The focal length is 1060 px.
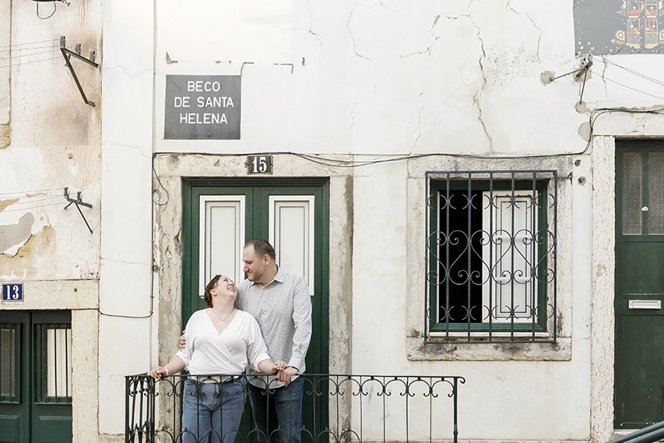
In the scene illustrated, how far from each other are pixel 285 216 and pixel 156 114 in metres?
1.16

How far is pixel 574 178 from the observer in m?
7.26

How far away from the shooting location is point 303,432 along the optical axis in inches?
299

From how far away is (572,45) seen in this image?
23.7 ft

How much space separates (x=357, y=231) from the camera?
7364 millimetres

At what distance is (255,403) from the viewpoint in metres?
6.76

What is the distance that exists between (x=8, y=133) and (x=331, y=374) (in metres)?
3.01

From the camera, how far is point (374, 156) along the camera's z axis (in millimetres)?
7351

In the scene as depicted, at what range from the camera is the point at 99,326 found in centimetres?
759

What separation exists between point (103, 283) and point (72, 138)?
1.09 m

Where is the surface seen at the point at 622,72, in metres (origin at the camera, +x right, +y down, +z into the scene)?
(1.99, -1.02, 7.20)

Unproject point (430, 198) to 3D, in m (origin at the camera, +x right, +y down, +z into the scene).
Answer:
(0.68, -0.16, 7.38)

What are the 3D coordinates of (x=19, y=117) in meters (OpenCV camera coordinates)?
(-2.30, -0.77, 7.84)

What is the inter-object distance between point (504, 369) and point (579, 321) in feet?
1.98

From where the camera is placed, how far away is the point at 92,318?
7.68 metres

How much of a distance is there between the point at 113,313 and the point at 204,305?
63 cm

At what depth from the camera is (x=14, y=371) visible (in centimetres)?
819

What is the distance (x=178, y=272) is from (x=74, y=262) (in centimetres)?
81
